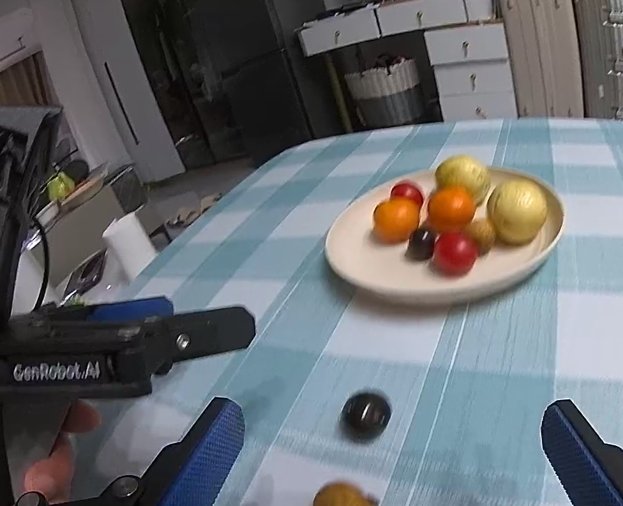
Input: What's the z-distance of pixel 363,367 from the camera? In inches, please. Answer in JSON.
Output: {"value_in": 10.2}
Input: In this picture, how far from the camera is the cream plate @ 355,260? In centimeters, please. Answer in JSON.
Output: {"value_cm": 34.7}
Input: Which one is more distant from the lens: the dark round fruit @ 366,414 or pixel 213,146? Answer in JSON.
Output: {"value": "pixel 213,146"}
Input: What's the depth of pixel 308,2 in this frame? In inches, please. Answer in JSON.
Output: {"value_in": 81.3}
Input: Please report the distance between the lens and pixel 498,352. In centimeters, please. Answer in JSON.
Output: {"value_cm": 22.4}
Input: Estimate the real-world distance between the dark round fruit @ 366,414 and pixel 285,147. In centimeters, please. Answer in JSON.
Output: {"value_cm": 237.3}
